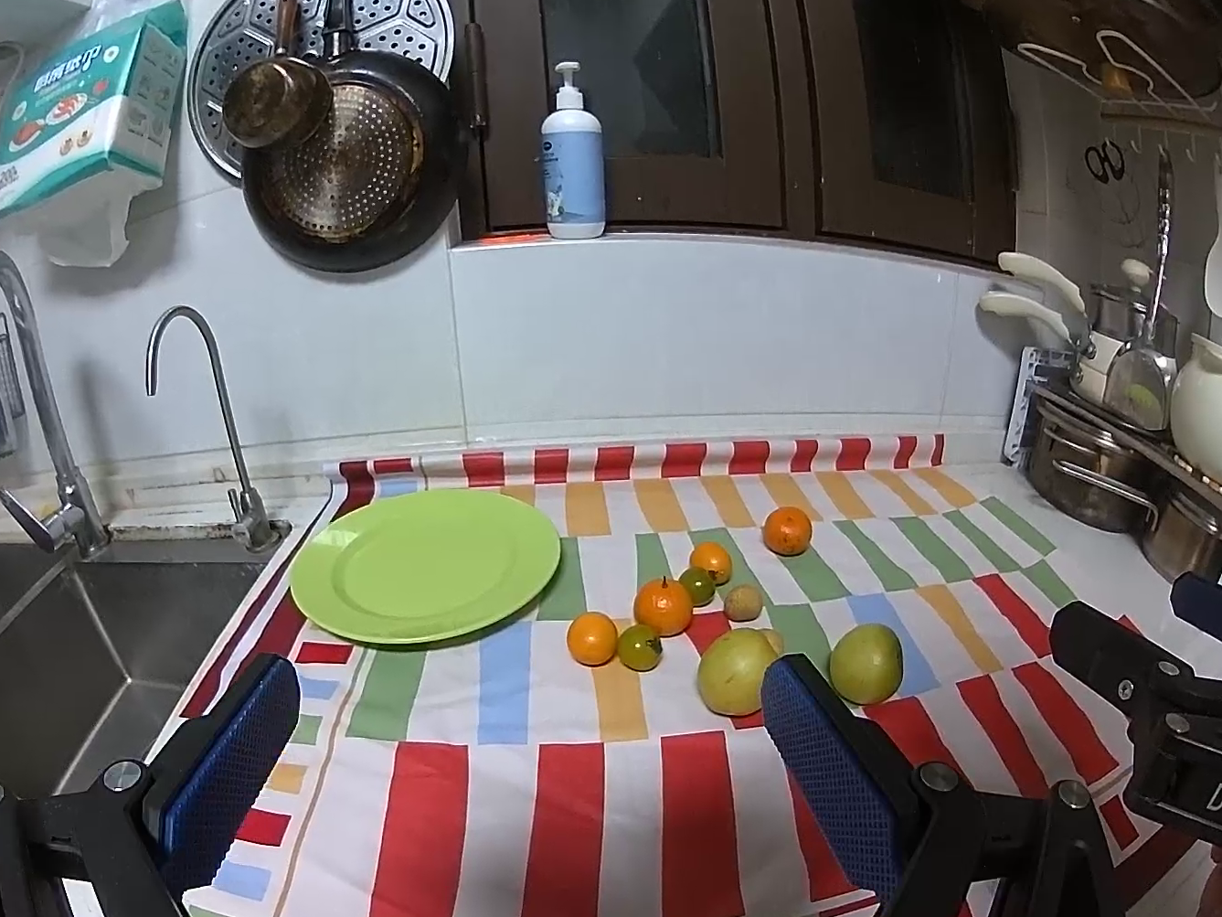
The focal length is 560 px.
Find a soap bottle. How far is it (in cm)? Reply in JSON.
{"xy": [569, 134], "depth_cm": 45.5}
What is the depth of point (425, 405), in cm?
58.0
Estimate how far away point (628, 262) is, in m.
0.51
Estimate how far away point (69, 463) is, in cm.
50.8
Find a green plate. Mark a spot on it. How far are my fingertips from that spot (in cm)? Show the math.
Where the fingertips would meet: at (529, 644), depth ≈ 13.1 cm
Green plate: at (417, 568), depth ≈ 45.6 cm
Ahead = object depth - fingertip depth = 45.6 - 13.1 = 32.5 cm
Right of the fingertips ≈ -9.3 cm
Down from the fingertips ≈ 2.3 cm
Distance = √(ahead² + right² + down²) = √(32.5² + (-9.3)² + 2.3²) = 33.9 cm
